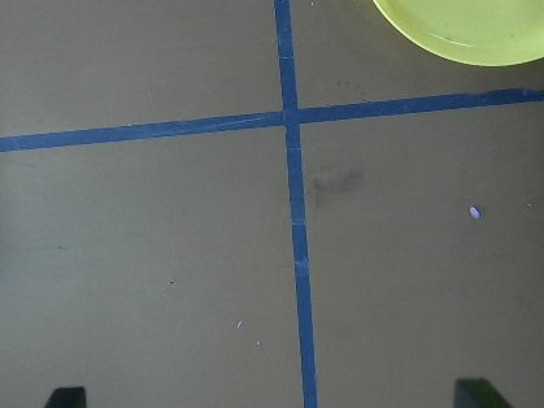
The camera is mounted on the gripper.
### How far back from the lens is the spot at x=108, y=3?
381mm.

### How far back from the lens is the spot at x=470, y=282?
442mm.

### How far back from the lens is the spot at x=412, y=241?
432mm.

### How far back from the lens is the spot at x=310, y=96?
404mm.

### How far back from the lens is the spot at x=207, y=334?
440mm.

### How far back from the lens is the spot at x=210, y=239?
423mm.

